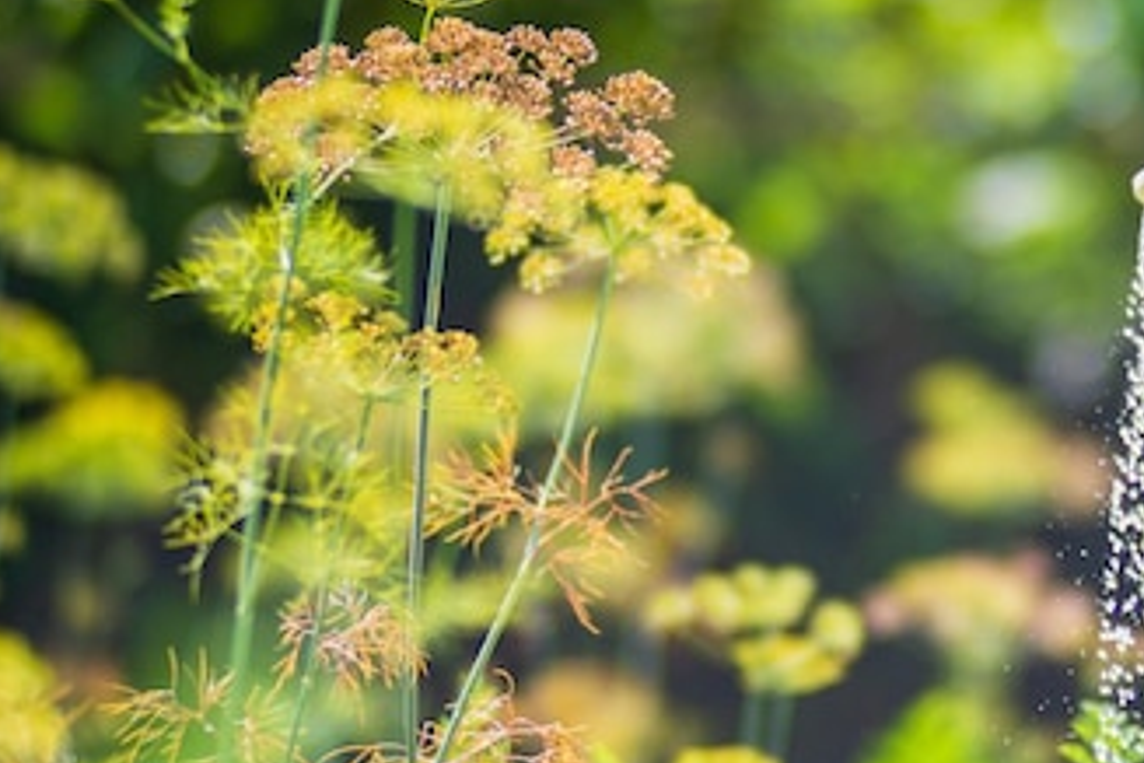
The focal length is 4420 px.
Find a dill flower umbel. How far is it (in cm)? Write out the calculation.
Position in the image: (498, 148)
Edges: (271, 85), (743, 253)
Size in pixels = √((743 − 271)² + (253 − 85)²) = 501 px
Real size ≈ 18.9 cm
Distance = focal length × real size ÷ size in pixels = 4420 × 18.9 ÷ 501 = 166.7 cm
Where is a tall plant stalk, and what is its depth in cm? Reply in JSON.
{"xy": [274, 351], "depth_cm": 165.9}
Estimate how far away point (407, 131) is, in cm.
165.1
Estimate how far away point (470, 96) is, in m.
1.652
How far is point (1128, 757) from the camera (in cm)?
174.5
